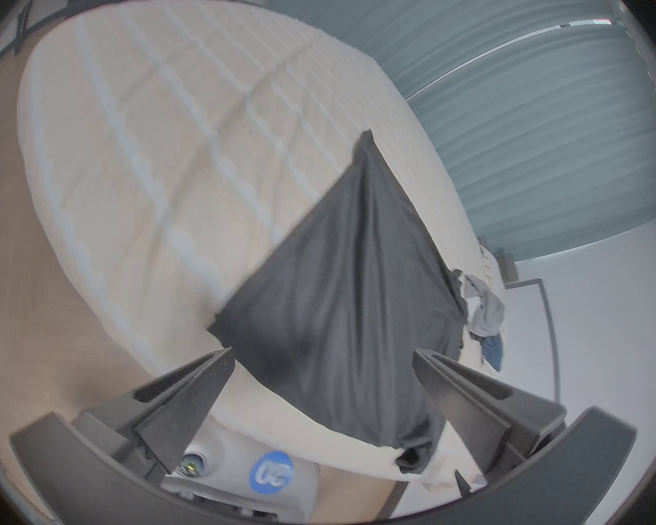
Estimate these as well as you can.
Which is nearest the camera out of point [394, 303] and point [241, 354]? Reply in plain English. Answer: Looks like point [241, 354].
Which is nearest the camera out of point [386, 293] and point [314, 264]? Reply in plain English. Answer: Looks like point [314, 264].
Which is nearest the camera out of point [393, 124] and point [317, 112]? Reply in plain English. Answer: Looks like point [317, 112].
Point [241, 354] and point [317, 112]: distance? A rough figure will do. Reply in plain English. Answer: It comes to 344 mm.
